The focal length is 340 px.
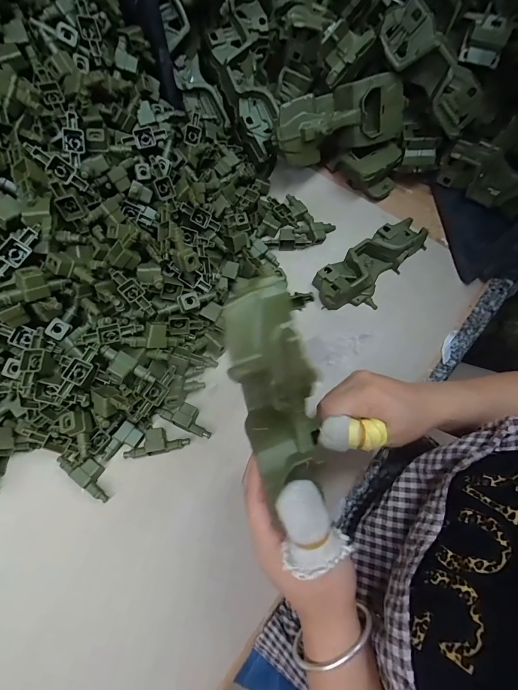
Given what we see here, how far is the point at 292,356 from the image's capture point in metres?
0.19

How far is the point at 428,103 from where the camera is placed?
459 millimetres

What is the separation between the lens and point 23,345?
13.29 inches

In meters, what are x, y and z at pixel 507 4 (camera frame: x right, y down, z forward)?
(0.342, -0.469, 0.468)

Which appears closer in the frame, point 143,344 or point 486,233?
point 143,344

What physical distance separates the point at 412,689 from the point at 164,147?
1.713 feet

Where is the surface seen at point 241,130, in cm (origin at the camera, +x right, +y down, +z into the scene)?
(-2.5, -31.4, 49.7)

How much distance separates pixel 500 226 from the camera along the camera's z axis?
1.549 ft

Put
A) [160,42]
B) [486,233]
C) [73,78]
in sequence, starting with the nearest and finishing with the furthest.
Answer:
[73,78] → [160,42] → [486,233]

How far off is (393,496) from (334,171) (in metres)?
0.47

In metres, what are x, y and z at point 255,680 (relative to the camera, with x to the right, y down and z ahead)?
(-0.005, 0.444, 0.451)

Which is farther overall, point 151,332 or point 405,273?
point 405,273

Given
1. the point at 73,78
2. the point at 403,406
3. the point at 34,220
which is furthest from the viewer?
the point at 73,78

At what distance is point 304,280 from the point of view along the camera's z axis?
47.8 cm

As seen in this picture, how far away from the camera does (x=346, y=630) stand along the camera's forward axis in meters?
0.23

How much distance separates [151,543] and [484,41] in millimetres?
738

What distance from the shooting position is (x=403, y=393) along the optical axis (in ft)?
0.96

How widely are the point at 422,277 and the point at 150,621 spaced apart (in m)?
0.54

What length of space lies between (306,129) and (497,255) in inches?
11.53

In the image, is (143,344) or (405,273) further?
(405,273)

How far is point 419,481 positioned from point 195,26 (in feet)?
2.03

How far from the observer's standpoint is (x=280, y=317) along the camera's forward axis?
0.19m

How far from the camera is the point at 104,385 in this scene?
1.138 feet
